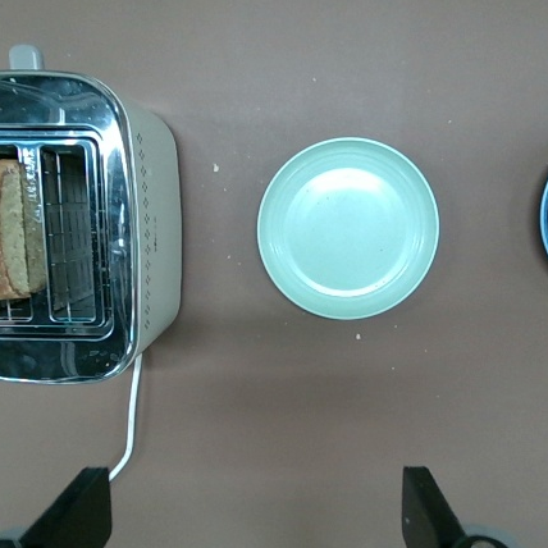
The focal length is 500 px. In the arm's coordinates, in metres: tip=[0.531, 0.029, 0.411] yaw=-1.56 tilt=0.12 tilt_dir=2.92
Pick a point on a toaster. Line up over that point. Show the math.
Toaster: pixel (96, 155)
Where the gripper would land: (289, 272)
Error right in the picture: about -0.142 m
Error up in the picture: about 0.123 m
Picture right, in the arm's axes = (cos(yaw), sin(yaw)) = (cos(-1.56), sin(-1.56)) = (0.011, -1.000)
Picture up, in the arm's axes = (-sin(yaw), cos(yaw)) = (1.000, 0.011)
Move = error right * picture right + error up * picture up = -0.142 * (0.011, -1.000) + 0.123 * (1.000, 0.011) = (0.121, 0.143) m
New position = tip + move = (0.531, 0.029) + (0.121, 0.143) = (0.652, 0.172) m
Length of the move = sqrt(0.121^2 + 0.143^2) = 0.187 m
Lined up before moving (within 0.02 m)? 0.187 >= 0.02, so no
